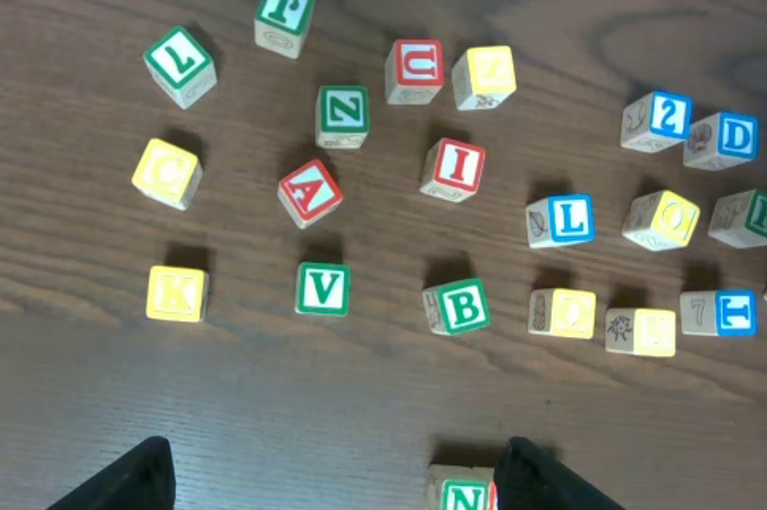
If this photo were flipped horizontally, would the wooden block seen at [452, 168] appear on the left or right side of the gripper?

left

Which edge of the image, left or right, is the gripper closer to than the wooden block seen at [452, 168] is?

left

